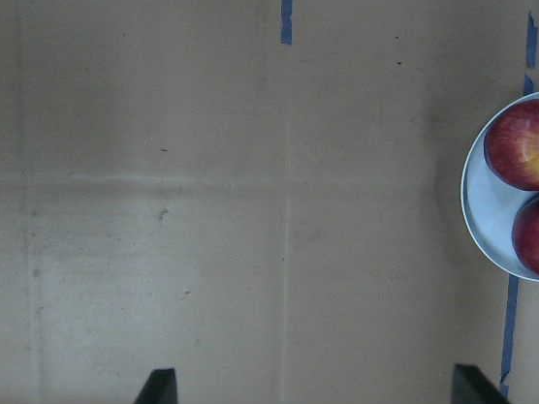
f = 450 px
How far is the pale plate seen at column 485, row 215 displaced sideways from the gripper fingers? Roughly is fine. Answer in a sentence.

Taken left-right from the claw, the pale plate seen at column 485, row 215 is located 0.19 metres to the right.

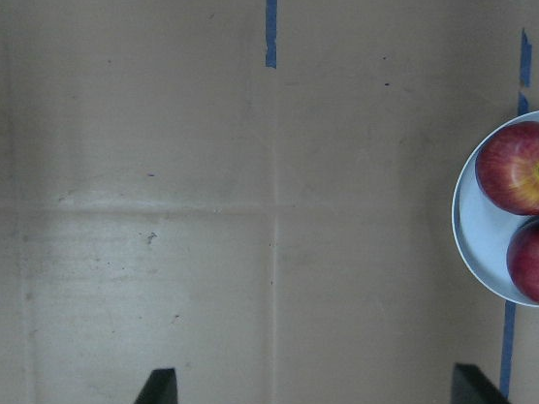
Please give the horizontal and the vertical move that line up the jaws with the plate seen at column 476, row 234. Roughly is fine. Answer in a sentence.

To face the plate seen at column 476, row 234 head-on, the hand should translate 0.17 metres to the right and 0.01 metres up.

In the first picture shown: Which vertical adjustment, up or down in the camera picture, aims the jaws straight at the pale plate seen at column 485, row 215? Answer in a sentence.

For pointing at the pale plate seen at column 485, row 215, the required shift in the wrist image is up.

